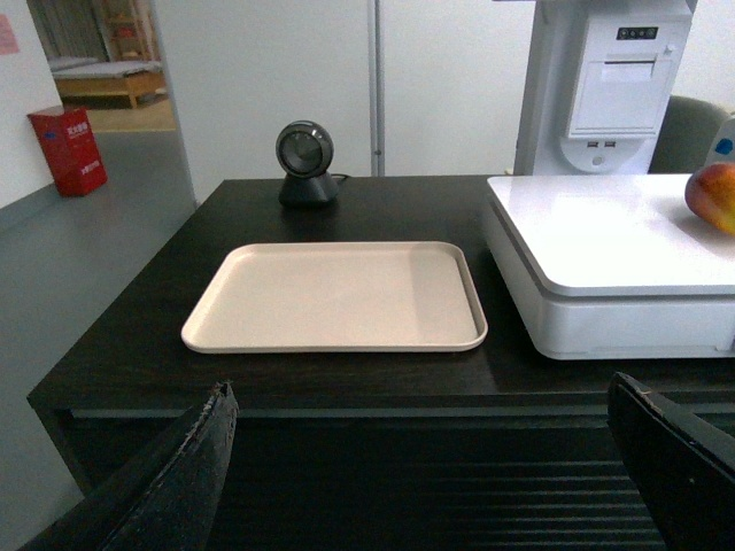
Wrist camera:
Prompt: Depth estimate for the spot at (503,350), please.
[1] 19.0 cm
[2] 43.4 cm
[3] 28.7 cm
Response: [2] 43.4 cm

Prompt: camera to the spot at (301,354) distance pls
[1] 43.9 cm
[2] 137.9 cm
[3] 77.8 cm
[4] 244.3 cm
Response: [1] 43.9 cm

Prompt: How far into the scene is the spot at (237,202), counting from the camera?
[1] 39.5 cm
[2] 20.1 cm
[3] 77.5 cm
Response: [3] 77.5 cm

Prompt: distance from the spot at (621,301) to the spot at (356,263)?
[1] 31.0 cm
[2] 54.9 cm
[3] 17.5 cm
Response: [1] 31.0 cm

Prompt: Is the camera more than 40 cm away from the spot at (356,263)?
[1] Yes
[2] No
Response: [1] Yes

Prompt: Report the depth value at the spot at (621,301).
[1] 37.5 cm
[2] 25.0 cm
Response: [1] 37.5 cm

